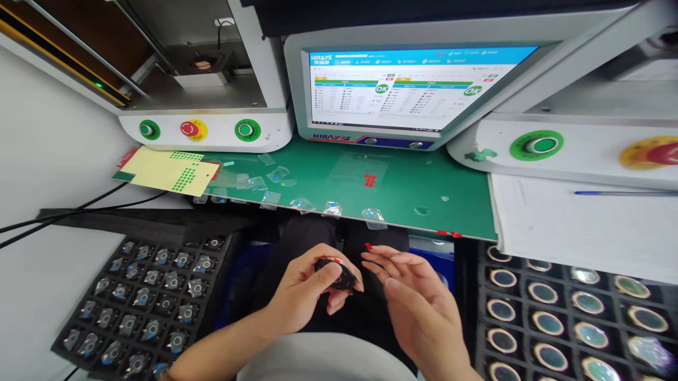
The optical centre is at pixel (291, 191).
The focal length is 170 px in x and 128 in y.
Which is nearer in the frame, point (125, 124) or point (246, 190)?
point (246, 190)

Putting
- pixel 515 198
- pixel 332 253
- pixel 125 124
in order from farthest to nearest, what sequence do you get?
1. pixel 125 124
2. pixel 515 198
3. pixel 332 253

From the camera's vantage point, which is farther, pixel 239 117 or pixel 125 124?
pixel 125 124

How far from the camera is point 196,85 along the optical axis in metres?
0.384

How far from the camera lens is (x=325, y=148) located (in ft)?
1.278

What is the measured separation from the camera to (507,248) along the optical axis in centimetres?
26.4

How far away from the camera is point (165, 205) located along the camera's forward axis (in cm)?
67.4

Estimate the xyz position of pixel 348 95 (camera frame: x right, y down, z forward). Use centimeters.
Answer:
(8.4, -18.9, 25.1)

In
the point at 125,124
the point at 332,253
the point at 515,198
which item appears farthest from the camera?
the point at 125,124

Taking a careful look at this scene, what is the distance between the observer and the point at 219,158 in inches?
16.42

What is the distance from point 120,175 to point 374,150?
0.636 meters

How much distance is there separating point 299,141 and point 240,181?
0.624 ft

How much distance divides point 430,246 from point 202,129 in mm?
1150

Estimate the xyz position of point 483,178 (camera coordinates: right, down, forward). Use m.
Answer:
(0.354, -0.030, 0.313)

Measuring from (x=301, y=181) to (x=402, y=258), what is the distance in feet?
0.769

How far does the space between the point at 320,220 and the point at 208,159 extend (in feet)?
1.098

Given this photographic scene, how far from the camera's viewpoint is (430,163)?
0.337 m

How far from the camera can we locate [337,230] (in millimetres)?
461

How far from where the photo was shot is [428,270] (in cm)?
18.2

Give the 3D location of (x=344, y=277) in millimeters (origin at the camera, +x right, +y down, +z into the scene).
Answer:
(51, 113, 166)

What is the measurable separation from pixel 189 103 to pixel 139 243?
54.8 cm

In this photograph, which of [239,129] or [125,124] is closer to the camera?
[239,129]

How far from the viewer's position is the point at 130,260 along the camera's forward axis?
19.58 inches
